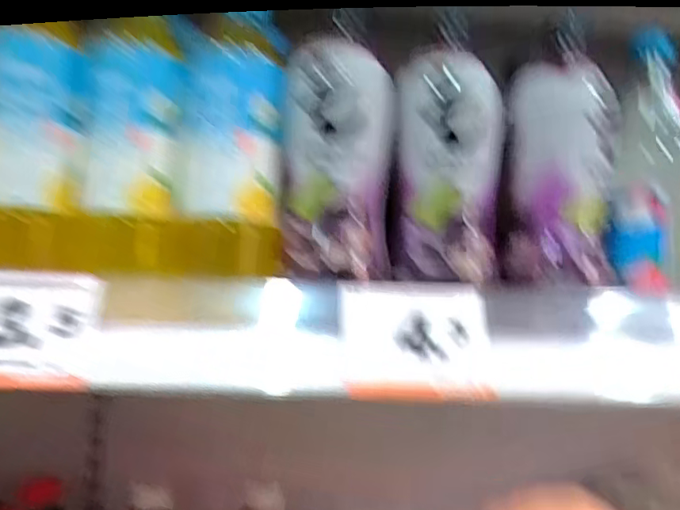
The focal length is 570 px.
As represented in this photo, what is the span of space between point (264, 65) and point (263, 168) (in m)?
0.066

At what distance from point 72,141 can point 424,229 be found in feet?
0.712

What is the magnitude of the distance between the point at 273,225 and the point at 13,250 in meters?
0.152

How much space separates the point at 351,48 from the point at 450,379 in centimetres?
20.9

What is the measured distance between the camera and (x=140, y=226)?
34.5 centimetres

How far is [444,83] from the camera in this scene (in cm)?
38.3

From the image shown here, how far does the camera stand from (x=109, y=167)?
34.2cm

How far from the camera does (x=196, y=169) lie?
1.126 ft

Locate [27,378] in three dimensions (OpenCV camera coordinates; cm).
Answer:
(-15.7, 6.2, 28.9)

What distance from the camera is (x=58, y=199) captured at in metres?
0.337

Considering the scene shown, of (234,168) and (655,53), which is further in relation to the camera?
(655,53)

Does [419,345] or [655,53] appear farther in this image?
[655,53]

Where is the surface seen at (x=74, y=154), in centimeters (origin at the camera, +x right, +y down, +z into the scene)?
(-15.7, -6.0, 34.1)

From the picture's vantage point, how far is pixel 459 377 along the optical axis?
0.319 m

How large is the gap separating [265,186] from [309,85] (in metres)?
0.069

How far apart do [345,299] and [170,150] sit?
0.139 m

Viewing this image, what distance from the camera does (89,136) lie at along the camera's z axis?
345 millimetres

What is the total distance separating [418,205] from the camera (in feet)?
1.178

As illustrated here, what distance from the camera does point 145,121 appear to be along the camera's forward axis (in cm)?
34.6

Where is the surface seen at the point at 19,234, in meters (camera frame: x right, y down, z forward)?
(-0.187, -0.012, 0.336)
